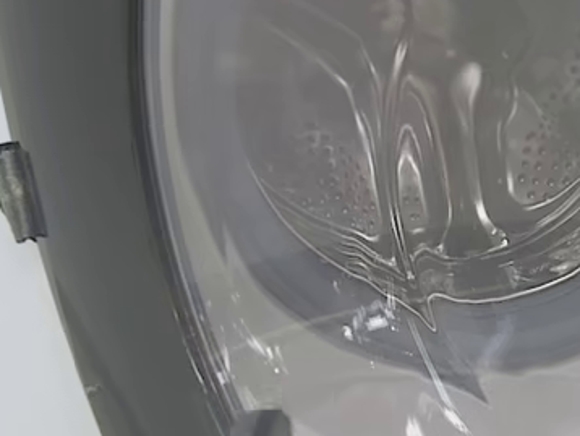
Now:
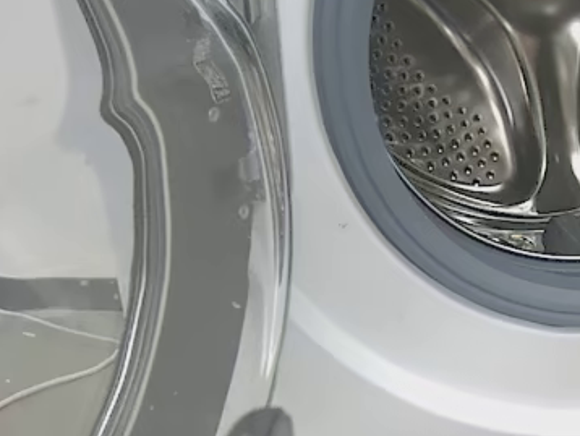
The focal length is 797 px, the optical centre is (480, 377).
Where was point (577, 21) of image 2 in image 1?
[472, 70]
